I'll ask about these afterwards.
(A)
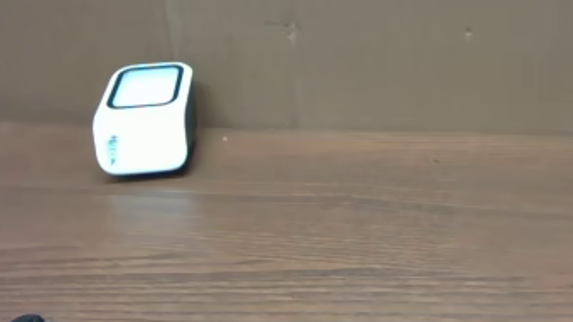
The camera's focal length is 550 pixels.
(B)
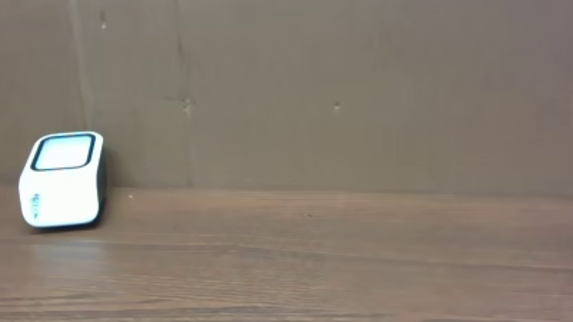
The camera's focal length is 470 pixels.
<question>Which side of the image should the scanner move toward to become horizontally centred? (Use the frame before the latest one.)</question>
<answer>Right.</answer>
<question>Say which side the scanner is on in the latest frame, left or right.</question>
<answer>Left.</answer>
